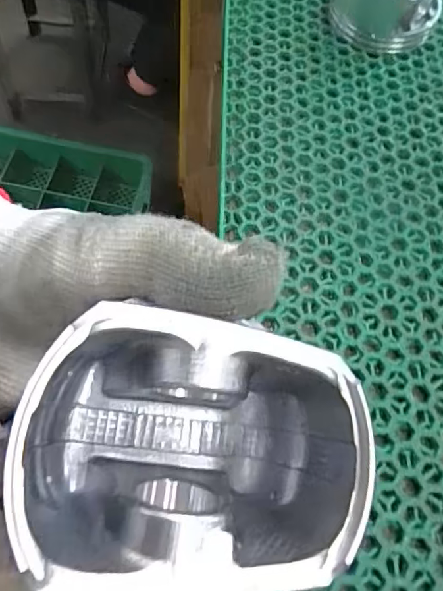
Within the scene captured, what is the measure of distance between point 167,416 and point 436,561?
14.8cm

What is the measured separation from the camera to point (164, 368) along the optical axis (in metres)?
0.111

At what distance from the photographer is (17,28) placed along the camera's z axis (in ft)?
3.985

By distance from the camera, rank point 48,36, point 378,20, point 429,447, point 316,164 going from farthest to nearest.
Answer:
point 48,36
point 378,20
point 316,164
point 429,447

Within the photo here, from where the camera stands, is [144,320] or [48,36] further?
[48,36]

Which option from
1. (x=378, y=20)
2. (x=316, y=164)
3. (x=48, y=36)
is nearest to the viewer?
(x=316, y=164)

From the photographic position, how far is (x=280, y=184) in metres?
0.284

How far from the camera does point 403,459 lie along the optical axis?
8.89 inches

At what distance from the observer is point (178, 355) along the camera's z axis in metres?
0.110

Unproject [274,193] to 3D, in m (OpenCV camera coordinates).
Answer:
(0.031, -0.060, 0.282)

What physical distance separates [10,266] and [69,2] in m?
1.255

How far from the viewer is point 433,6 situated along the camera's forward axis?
326mm

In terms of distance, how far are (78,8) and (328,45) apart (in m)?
1.038

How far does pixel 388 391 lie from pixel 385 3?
0.841 ft

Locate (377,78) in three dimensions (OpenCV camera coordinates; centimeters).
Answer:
(10.6, -14.8, 32.4)

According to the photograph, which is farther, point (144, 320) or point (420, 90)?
point (420, 90)

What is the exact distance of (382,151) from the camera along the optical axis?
0.299 m

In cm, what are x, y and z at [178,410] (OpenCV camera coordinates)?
(-1.2, 3.2, 13.9)

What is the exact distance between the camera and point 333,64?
12.89 inches

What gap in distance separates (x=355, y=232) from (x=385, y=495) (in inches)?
5.29

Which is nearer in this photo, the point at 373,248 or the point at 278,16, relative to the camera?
the point at 373,248

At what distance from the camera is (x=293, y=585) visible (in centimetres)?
10.8

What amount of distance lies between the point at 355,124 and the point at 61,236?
23.8 centimetres
